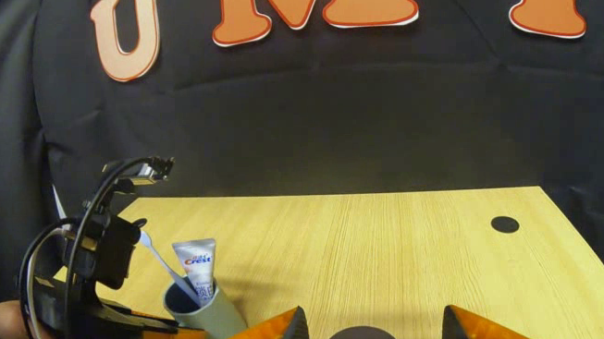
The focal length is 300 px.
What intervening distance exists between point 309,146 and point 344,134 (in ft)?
0.261

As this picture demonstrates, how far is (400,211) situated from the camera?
54.1 cm

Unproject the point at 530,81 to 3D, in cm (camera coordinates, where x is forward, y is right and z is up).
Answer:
(37.1, 37.5, 18.3)

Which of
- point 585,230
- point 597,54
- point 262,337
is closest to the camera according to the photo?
point 262,337

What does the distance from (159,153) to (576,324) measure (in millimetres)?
940

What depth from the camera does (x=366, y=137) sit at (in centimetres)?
54.3

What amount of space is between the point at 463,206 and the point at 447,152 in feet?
0.409

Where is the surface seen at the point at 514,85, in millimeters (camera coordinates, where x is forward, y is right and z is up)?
(388, 350, 174)

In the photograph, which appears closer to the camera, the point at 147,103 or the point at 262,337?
the point at 262,337

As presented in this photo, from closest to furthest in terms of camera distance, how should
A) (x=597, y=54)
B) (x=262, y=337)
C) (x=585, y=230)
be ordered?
1. (x=262, y=337)
2. (x=597, y=54)
3. (x=585, y=230)

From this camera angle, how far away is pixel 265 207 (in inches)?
25.90

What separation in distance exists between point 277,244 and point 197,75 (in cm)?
42.2

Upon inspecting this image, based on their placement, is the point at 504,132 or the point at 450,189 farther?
the point at 450,189

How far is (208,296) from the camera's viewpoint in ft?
0.981

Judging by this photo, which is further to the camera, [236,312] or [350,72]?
[350,72]

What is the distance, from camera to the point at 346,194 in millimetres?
635

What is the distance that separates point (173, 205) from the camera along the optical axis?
2.516 feet

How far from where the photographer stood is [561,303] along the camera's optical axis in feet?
0.785

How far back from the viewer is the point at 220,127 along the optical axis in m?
0.631

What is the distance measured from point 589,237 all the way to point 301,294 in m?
0.696

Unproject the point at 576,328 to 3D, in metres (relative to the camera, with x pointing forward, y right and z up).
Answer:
(0.193, 0.330, -0.229)

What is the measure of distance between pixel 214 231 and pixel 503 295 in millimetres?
557

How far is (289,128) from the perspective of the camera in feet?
1.909
